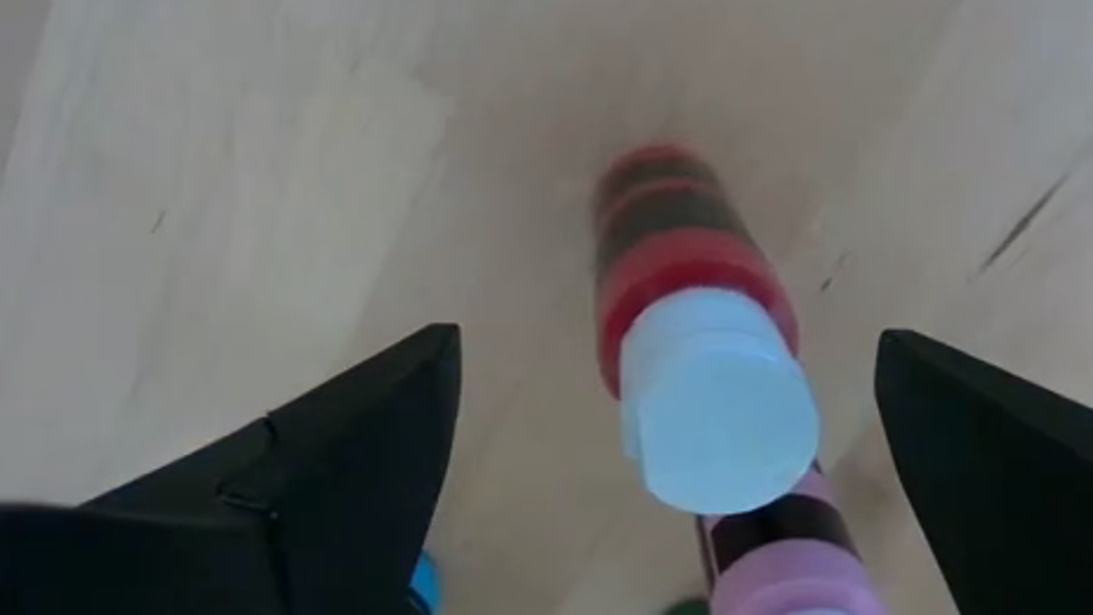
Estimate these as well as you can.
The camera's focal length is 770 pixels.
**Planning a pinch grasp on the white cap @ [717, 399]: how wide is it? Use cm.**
2.6

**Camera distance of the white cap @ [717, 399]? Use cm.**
10.2

